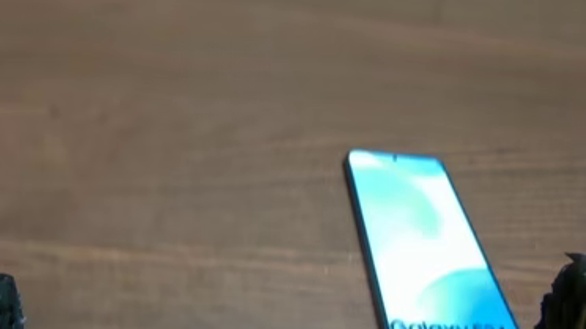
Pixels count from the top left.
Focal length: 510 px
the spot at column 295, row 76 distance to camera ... 463 millimeters
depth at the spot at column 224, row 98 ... 413 millimeters
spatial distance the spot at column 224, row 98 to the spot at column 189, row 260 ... 167 millimeters
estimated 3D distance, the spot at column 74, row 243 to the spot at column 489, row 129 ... 350 millimeters
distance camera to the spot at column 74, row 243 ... 278 millimeters
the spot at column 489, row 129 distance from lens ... 457 millimeters
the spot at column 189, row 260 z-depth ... 285 millimeters
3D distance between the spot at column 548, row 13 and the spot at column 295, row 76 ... 391 millimeters
